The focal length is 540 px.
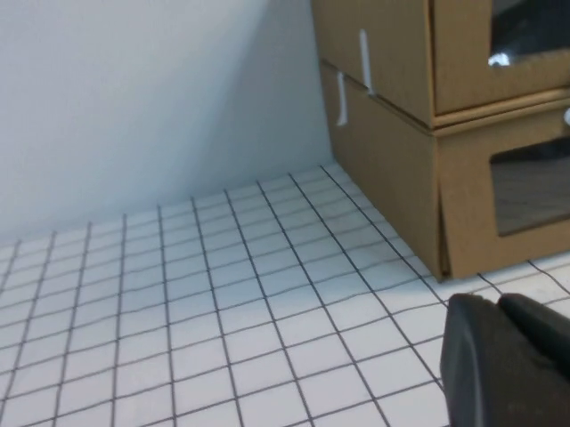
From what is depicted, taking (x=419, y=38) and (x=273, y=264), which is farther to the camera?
(x=273, y=264)

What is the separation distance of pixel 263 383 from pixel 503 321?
1.175ft

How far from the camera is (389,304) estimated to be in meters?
0.487

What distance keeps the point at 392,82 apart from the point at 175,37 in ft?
1.125

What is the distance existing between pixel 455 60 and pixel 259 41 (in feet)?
1.237

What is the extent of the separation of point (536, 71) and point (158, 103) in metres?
0.487

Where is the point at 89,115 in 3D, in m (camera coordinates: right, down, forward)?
(-0.266, -0.140, 0.736)

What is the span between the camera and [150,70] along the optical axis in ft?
2.379

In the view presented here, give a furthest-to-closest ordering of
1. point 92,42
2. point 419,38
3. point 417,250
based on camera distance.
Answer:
point 92,42 > point 417,250 > point 419,38

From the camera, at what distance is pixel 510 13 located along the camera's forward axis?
0.416 meters

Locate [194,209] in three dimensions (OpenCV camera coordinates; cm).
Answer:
(-12.9, -1.3, 75.9)

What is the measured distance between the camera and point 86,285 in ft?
2.070

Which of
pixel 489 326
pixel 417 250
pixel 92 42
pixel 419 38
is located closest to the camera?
pixel 489 326

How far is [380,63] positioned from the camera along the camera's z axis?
51.5 cm

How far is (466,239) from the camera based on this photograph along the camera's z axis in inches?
18.79

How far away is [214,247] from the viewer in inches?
25.52

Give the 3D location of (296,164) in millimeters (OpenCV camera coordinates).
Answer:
(14, -82, 810)

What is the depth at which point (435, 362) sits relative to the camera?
41.5 cm

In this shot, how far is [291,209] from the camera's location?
697mm

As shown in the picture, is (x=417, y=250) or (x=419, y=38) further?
(x=417, y=250)

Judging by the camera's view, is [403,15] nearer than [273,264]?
Yes

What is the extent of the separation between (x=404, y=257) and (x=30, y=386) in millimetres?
371

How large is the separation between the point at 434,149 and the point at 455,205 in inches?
2.21
